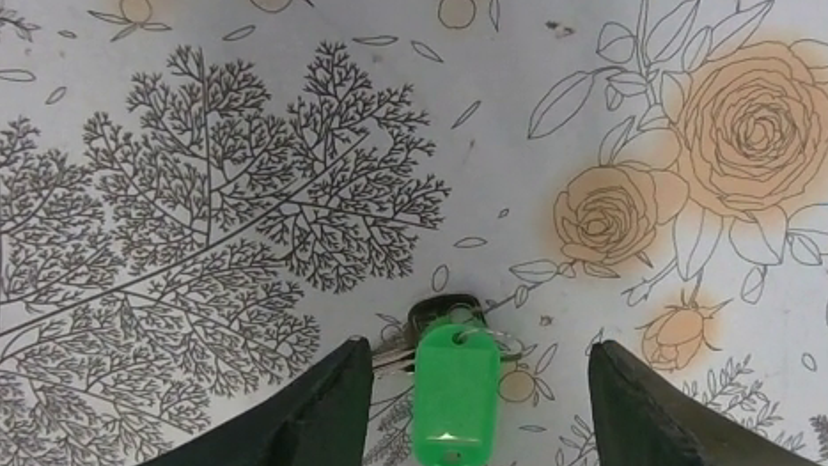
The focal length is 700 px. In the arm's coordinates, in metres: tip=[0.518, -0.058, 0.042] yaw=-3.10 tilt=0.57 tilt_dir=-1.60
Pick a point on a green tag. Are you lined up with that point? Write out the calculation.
Green tag: pixel (456, 357)
Spot straight below the gripper: (477, 301)
Error right in the image ≈ -0.006 m
Error up in the image ≈ -0.013 m
Image right, in the arm's axes = (cos(yaw), sin(yaw)) = (cos(-3.10), sin(-3.10)) = (-0.999, -0.042)
Image up, in the arm's axes = (-sin(yaw), cos(yaw)) = (0.042, -0.999)
Move = error right × image right + error up × image up = -0.006 × (-0.999, -0.042) + (-0.013) × (0.042, -0.999) = (0.005, 0.013) m
Target = tip + move = (0.518, -0.058) + (0.005, 0.013) = (0.523, -0.045) m
Length of the move = √(0.005² + 0.013²) = 0.014 m
Lined up (within 0.02 m)? 0.014 < 0.02, so yes
